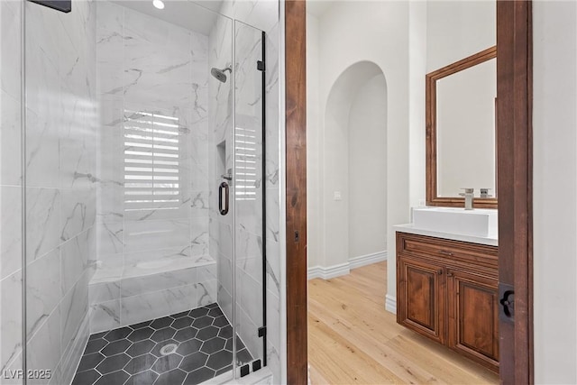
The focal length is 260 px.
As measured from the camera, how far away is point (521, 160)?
52cm

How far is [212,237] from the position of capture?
1859mm

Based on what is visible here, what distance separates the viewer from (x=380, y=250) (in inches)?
164

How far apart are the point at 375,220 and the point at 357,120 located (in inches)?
62.0

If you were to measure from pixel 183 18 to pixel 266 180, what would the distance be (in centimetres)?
138

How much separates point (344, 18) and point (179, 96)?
7.41 feet

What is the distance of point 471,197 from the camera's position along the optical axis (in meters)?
2.03

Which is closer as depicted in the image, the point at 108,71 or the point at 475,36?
the point at 108,71

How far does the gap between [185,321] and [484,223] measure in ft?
6.44

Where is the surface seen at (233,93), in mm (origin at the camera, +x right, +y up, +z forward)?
(-346, 630, 1653)

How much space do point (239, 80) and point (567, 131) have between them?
5.02ft

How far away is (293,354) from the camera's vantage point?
4.34 feet

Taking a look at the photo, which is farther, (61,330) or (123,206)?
(123,206)

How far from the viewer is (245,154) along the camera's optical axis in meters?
1.60

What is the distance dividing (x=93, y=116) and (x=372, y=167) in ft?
11.4

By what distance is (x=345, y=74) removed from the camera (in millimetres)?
3051

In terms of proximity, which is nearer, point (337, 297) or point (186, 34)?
point (186, 34)

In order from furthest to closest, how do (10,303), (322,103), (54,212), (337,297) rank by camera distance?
(322,103) > (337,297) > (54,212) > (10,303)

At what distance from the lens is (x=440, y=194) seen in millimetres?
2393

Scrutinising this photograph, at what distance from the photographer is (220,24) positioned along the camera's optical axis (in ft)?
5.64

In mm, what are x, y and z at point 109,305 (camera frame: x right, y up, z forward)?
(-1162, -732, 1691)

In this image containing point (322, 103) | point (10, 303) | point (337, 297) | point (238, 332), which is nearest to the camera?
point (10, 303)

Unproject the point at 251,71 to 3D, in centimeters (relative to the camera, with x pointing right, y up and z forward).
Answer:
(-22, 72, 155)
